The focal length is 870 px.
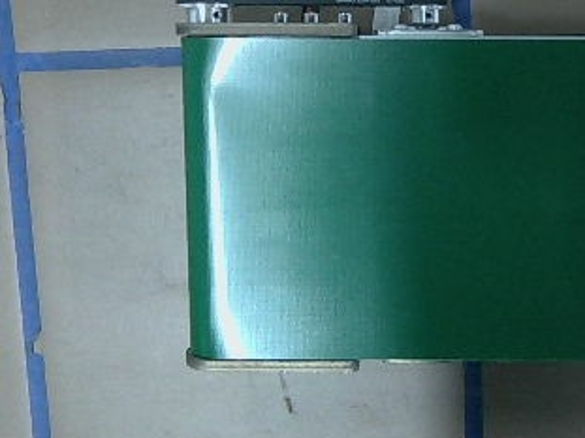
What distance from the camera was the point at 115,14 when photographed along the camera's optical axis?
463mm

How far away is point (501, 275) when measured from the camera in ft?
1.299

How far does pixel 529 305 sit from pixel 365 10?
0.518 feet

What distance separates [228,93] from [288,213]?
0.061m

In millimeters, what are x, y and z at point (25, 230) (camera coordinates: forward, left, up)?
(493, 143, -5)

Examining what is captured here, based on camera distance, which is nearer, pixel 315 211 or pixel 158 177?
pixel 315 211

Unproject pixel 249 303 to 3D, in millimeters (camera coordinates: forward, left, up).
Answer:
(411, 19, -39)

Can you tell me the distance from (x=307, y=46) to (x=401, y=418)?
22.3 cm

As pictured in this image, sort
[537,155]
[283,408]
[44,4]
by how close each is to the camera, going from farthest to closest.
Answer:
1. [283,408]
2. [44,4]
3. [537,155]

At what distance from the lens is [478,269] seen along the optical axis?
39.7 cm

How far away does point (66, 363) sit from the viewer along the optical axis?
507 mm

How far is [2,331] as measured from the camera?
507 millimetres

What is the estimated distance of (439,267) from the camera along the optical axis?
0.399 metres

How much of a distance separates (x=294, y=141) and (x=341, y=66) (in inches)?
1.58

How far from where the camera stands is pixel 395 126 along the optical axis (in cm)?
38.9

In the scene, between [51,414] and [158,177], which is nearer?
[158,177]

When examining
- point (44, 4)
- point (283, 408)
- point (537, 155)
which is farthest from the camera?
point (283, 408)

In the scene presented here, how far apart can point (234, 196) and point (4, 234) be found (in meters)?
0.159

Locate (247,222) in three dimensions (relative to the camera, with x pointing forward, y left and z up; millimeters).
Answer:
(404, 20, -1)

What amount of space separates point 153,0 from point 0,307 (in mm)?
188

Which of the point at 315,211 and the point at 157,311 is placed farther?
the point at 157,311

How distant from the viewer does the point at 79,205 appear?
19.17 inches

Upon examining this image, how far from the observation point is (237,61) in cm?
39.0
